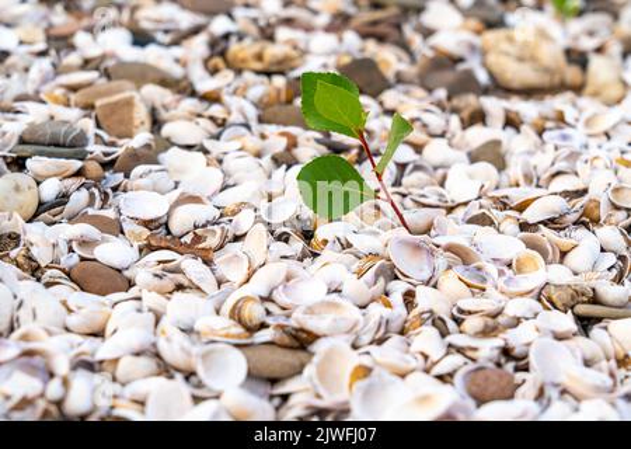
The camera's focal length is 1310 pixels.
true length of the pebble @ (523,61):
4.6 cm
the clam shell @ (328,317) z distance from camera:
44.5 cm
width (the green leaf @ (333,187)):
2.3 cm
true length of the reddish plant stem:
4.2 cm
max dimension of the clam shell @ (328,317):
2.3 cm
